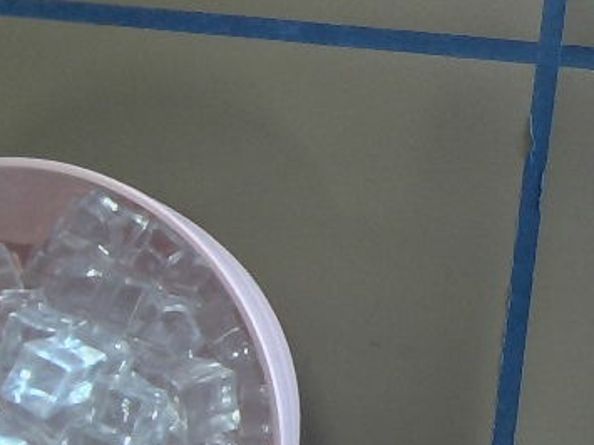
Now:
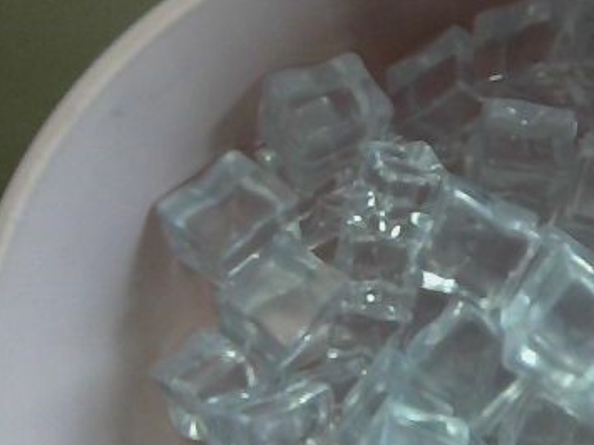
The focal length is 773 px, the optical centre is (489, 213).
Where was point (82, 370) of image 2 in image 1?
out of view
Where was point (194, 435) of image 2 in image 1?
out of view
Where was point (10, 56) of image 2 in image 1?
out of view
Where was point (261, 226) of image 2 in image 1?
out of view
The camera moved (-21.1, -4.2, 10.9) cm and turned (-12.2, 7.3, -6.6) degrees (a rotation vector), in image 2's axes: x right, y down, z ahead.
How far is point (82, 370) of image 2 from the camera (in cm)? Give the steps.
Same point in image 1: out of view, so can't triangulate
Depth ≈ 16.8 cm
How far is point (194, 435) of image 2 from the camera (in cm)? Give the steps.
Same point in image 1: out of view, so can't triangulate
Depth ≈ 19.3 cm
